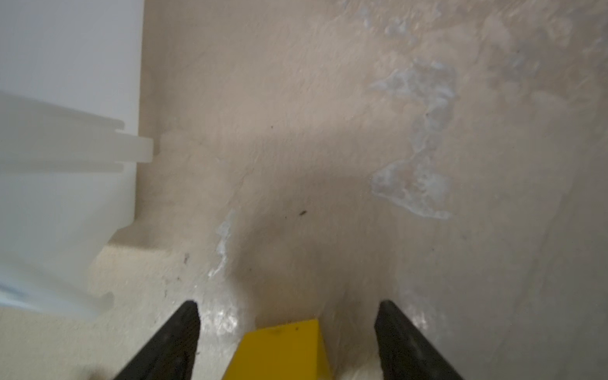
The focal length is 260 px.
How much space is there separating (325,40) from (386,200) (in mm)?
67

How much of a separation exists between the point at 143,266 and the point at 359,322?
3.88 inches

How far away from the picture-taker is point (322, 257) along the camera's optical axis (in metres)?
0.113

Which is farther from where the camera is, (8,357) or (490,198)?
(8,357)

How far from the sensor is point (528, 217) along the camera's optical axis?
0.107 meters

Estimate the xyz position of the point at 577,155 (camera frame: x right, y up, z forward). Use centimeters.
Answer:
(10.2, 1.3, 10.4)

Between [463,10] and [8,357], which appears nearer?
[463,10]

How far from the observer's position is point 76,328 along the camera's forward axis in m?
0.124

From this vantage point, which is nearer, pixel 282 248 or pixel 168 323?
pixel 168 323

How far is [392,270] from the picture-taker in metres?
0.112

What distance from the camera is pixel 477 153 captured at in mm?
106

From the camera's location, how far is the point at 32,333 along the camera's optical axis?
4.97 inches

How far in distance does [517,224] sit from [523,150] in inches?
1.04

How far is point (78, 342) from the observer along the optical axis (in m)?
0.124

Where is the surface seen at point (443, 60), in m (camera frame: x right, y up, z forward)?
(0.055, 0.049, 0.105)

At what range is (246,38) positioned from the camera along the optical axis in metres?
0.109

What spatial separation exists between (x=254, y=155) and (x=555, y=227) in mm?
120
